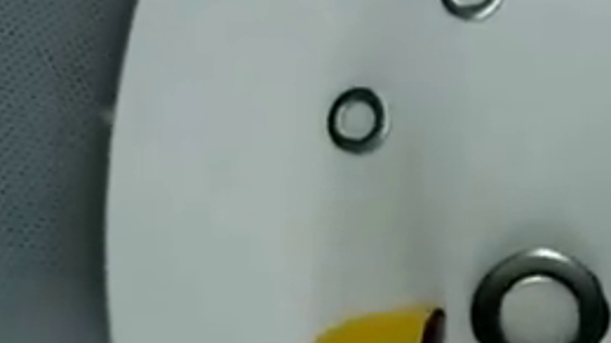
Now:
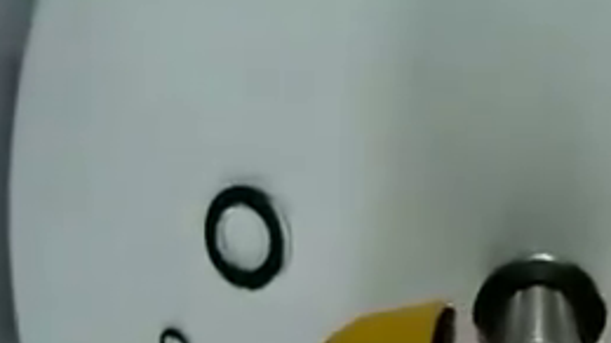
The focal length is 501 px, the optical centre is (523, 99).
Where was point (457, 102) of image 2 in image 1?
out of view
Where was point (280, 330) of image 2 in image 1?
out of view
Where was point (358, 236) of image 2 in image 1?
out of view
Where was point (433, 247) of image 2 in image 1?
out of view
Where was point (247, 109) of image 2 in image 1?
out of view
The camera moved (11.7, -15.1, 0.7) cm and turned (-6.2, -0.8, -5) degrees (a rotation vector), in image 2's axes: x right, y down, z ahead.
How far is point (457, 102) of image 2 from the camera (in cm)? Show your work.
In image 1: out of view, so can't triangulate
Depth: about 15.1 cm
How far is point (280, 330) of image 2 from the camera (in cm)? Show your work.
In image 1: out of view, so can't triangulate
Depth: about 14.1 cm
